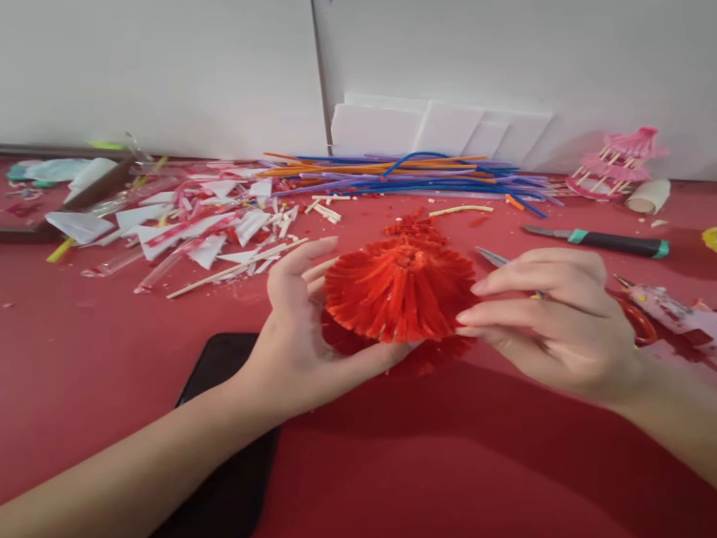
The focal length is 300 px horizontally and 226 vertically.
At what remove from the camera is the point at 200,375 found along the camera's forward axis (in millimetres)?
259

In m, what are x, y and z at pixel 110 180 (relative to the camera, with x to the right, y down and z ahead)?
(-0.317, -0.153, 0.433)

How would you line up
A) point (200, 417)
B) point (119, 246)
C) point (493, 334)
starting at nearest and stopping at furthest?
point (493, 334) → point (200, 417) → point (119, 246)

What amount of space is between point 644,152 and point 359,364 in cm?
50.6

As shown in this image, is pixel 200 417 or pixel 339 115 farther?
pixel 339 115

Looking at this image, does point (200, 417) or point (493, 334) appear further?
point (200, 417)

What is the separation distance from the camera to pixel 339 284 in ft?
0.615

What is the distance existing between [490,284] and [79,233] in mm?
433

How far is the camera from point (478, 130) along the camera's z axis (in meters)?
0.408

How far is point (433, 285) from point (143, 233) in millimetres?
349

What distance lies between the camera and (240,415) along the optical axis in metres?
0.179

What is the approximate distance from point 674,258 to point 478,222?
0.872ft

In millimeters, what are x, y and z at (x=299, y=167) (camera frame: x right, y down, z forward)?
(-82, -192, 436)

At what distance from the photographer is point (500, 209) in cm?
42.0

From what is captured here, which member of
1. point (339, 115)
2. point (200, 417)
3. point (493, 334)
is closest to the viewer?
point (493, 334)

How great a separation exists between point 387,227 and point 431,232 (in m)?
0.057

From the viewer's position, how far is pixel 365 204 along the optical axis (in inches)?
16.82

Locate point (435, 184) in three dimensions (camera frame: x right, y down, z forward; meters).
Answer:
(0.118, -0.172, 0.441)

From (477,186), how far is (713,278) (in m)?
0.343

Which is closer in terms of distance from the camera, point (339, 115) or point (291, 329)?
point (291, 329)

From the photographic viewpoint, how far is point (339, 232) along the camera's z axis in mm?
386

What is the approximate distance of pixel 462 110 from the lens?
38.4 centimetres

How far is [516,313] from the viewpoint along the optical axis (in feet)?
0.469
